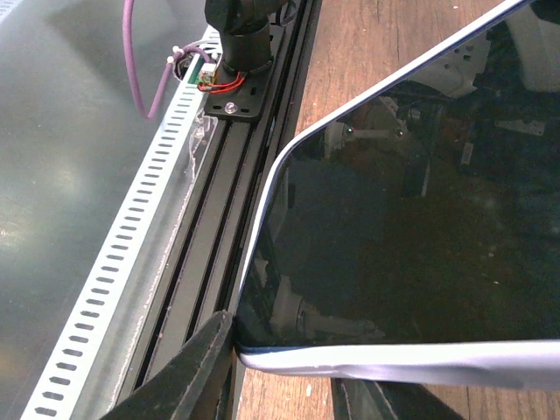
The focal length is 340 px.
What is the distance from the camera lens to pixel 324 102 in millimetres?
430

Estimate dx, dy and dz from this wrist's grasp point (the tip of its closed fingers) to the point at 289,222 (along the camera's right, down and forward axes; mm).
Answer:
(2, -31, 6)

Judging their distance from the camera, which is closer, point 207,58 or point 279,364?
point 279,364

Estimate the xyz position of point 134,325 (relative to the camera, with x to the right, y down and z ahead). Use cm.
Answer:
(-12.8, 10.2, 30.0)

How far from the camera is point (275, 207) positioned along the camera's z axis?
10.9cm

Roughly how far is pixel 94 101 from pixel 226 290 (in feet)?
1.041

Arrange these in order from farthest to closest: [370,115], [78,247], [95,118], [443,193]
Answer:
[95,118]
[78,247]
[370,115]
[443,193]

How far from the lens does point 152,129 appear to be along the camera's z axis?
416mm

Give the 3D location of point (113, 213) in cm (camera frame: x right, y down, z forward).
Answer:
(-17.4, 0.3, 35.8)

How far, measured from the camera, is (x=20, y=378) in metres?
0.281

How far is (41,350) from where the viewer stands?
292 mm

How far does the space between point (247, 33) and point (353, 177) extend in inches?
14.50

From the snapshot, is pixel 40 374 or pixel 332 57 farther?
pixel 332 57

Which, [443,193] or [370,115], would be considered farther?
[370,115]

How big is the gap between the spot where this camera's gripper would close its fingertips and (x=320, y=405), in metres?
0.211

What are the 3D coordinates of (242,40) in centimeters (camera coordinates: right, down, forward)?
(-4.2, -20.2, 40.4)

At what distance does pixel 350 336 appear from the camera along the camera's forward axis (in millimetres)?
70

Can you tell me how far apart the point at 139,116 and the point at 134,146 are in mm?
49

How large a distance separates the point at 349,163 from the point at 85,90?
0.478 meters

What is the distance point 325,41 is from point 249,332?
0.494 m

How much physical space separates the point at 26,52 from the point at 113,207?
333mm

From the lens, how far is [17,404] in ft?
0.892

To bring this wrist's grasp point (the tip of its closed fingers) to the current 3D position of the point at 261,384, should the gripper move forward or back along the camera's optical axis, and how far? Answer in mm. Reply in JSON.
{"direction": "forward", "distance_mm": 180}

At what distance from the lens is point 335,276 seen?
8.2cm

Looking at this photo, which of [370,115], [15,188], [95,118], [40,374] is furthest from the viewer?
[95,118]

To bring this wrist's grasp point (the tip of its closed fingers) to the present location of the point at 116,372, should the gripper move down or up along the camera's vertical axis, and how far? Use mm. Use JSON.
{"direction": "down", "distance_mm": 101}

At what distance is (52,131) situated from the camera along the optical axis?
0.419 metres
